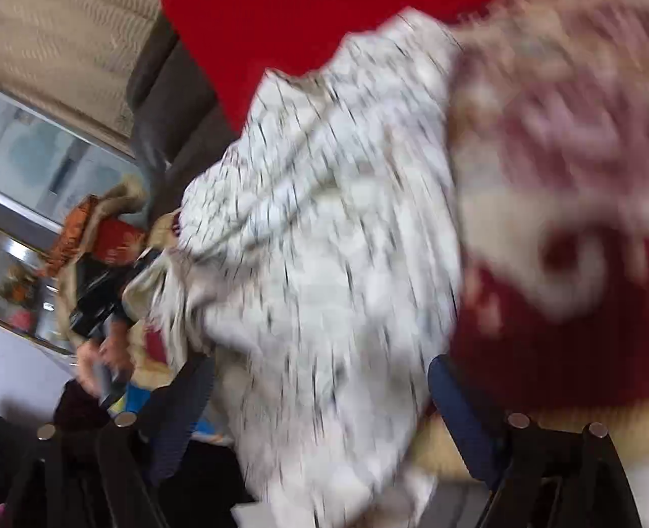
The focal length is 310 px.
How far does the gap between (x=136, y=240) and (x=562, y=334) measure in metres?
1.107

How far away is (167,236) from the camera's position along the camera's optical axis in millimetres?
887

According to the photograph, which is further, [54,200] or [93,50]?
[54,200]

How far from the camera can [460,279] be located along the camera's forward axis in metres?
0.159

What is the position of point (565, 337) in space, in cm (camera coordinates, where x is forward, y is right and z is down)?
(11.3, 11.8, 3.6)

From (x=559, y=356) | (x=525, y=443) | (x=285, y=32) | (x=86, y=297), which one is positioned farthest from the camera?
(x=285, y=32)

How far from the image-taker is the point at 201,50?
0.575m

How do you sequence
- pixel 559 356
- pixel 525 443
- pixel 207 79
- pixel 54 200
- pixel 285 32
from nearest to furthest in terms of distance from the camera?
pixel 525 443
pixel 559 356
pixel 285 32
pixel 207 79
pixel 54 200

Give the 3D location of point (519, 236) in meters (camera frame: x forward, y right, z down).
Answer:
(0.140, 0.103, -0.014)

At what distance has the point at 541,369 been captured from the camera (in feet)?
0.390

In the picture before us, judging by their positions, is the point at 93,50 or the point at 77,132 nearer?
the point at 93,50

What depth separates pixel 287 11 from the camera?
432 millimetres

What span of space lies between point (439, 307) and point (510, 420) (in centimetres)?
9.5

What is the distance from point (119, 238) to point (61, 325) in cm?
37.1

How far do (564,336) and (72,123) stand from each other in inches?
69.77

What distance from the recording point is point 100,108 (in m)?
1.056

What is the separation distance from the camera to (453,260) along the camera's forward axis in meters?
0.162

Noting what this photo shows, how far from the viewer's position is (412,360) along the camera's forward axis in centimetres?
16.6

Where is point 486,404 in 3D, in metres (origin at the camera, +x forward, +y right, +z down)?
(0.079, 0.050, 0.043)

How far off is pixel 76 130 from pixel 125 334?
1.360m

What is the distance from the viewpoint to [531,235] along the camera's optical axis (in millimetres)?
135

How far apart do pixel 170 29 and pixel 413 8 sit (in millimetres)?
673

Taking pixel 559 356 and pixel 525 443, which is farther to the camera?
pixel 559 356
